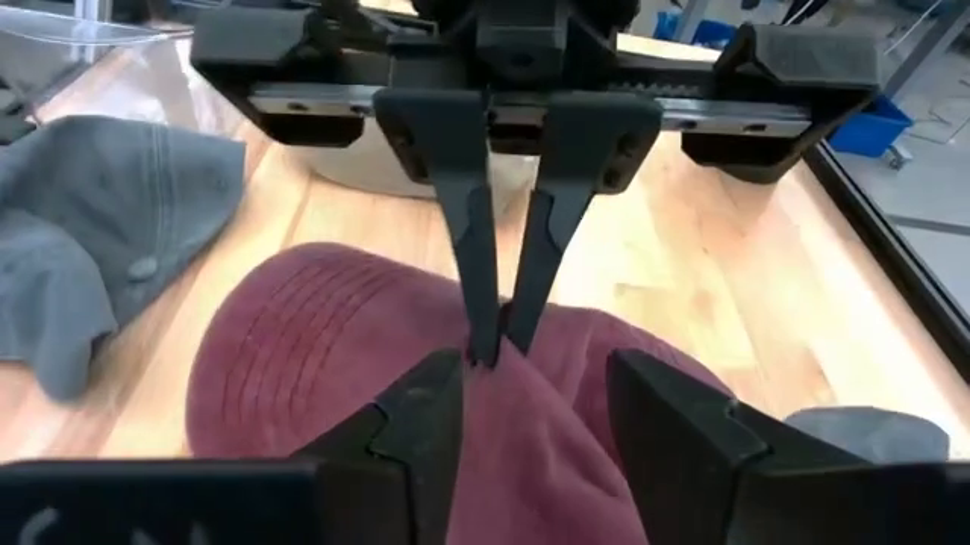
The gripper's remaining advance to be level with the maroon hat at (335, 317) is 42 mm.
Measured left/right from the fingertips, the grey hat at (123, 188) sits 235 mm left.
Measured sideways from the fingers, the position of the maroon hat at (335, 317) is 58 mm left.
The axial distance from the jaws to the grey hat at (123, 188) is 202 mm.
